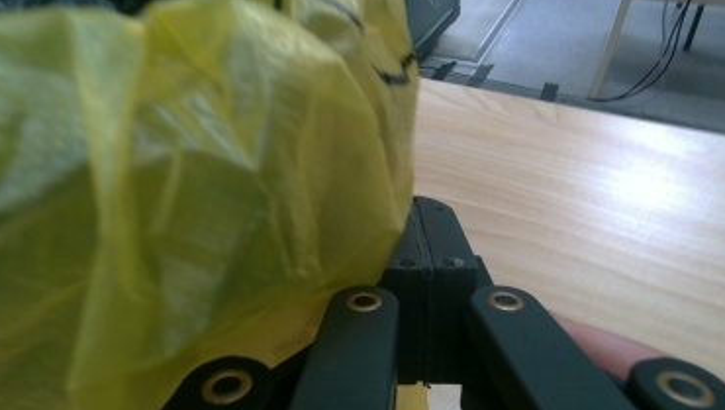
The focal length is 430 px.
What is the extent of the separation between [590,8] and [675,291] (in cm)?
201.1

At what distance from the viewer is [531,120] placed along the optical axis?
28.6 cm

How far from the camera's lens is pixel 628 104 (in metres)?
1.320

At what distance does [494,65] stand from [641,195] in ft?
4.787

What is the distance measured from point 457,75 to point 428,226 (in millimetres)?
1541

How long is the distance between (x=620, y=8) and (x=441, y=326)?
4.894ft

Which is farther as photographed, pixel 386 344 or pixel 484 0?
pixel 484 0

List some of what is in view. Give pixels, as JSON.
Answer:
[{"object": "yellow film", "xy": [157, 169]}]

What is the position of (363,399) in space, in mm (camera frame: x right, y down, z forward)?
(0, 24, 52)

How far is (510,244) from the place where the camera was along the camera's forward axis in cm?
21.6

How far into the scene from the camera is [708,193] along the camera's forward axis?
8.87 inches

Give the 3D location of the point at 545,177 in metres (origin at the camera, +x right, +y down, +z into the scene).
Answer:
(0.108, -0.016, 0.247)

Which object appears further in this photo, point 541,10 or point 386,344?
point 541,10

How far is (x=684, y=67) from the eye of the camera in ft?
4.708

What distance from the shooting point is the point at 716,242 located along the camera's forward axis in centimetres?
20.3

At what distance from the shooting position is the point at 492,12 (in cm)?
186.5

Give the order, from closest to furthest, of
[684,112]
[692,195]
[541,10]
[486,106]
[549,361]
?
[549,361]
[692,195]
[486,106]
[684,112]
[541,10]

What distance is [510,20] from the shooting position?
70.73 inches
